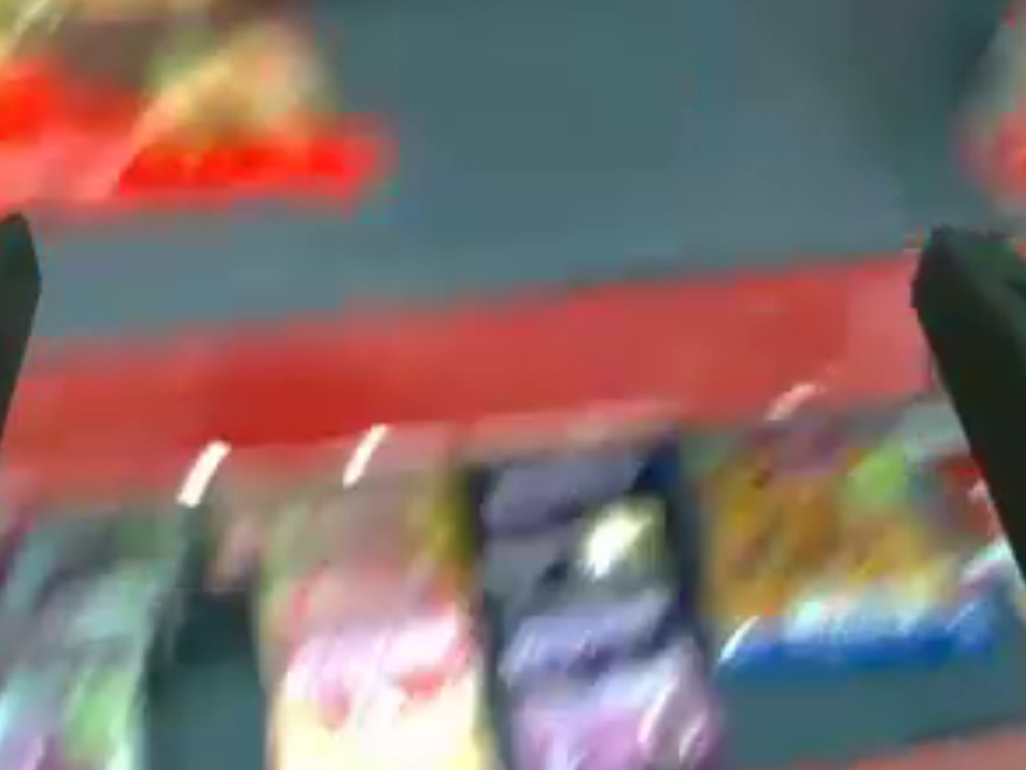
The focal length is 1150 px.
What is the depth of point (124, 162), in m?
0.30
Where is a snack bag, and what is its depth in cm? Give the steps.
Location: (838, 589)
Endpoints: (707, 547), (952, 537)
Apparent size = √((952 − 707)² + (547 − 537)²) = 245 px
Real size ≈ 14.9 cm
Distance from the camera = focal length × real size ÷ apparent size = 1150 × 14.9 ÷ 245 = 69.9 cm
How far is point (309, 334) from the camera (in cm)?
28.3
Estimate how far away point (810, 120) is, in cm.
34.2
